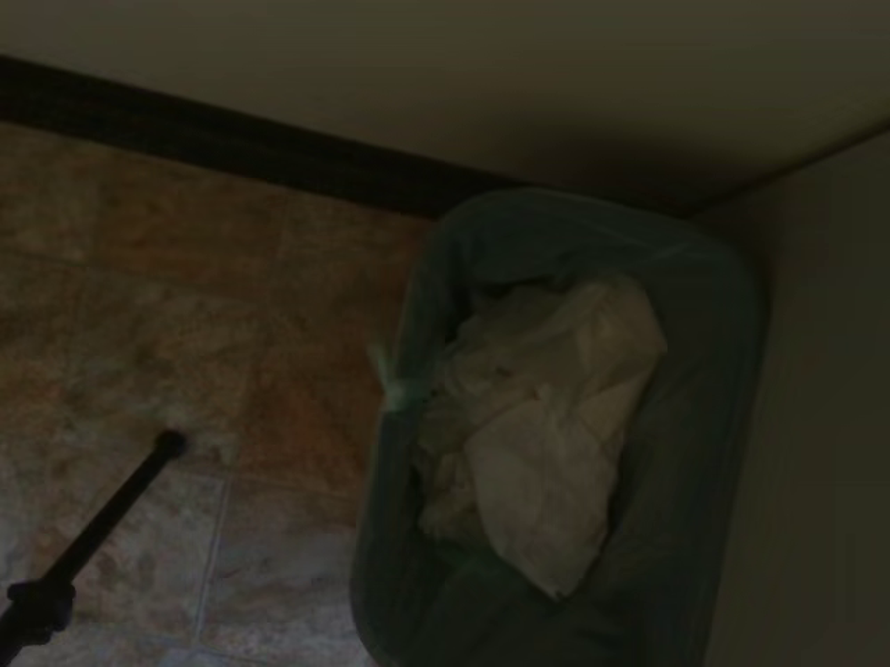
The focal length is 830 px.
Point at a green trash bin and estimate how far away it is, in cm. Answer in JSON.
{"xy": [434, 605], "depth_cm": 69.2}
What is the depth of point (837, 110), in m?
0.538
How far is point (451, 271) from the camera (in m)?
0.660
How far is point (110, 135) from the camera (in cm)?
98.0
